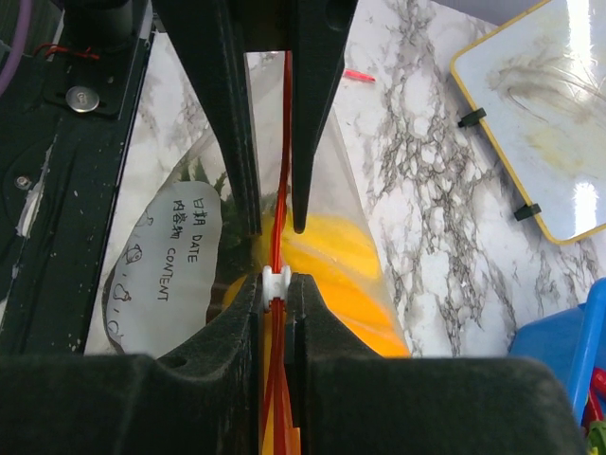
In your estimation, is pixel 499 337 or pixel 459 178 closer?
pixel 499 337

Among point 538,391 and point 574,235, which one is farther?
point 574,235

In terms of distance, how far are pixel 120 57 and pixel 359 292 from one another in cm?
39.5

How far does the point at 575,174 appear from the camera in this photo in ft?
1.710

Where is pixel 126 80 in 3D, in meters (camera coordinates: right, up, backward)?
(-0.184, 0.154, -0.425)

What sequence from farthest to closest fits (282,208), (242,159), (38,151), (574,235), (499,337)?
1. (574,235)
2. (499,337)
3. (38,151)
4. (282,208)
5. (242,159)

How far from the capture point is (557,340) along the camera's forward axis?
41.4cm

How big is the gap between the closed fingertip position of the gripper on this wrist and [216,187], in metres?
0.050

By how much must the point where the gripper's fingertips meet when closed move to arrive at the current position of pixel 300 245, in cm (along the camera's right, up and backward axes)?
(0.7, 1.2, -1.9)

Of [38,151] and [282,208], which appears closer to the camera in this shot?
[282,208]

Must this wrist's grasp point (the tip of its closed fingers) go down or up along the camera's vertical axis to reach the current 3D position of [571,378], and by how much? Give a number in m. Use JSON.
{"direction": "down", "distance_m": 0.112}

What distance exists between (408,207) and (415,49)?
0.842ft

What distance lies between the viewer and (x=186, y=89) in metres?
0.452

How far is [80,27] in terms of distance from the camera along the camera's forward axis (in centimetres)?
39.9

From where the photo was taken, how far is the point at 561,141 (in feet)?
1.731

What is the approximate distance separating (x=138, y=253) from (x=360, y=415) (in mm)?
151

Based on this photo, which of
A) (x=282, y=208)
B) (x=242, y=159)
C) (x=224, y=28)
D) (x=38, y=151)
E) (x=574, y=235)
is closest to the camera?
(x=224, y=28)

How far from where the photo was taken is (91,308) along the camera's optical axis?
0.353 metres

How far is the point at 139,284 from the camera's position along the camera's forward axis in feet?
0.525

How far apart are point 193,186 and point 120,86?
315 millimetres

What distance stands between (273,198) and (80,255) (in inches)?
10.81

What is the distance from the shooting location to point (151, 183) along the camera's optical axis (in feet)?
1.332

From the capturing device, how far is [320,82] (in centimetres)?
12.4

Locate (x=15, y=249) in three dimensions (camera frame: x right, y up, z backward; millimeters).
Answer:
(-245, -19, -344)

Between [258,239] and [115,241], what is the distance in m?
0.266

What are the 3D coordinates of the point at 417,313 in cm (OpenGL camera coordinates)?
(12.8, -9.6, -46.1)

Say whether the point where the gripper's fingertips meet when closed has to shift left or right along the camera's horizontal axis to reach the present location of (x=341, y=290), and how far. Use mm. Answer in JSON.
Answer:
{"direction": "right", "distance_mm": 23}
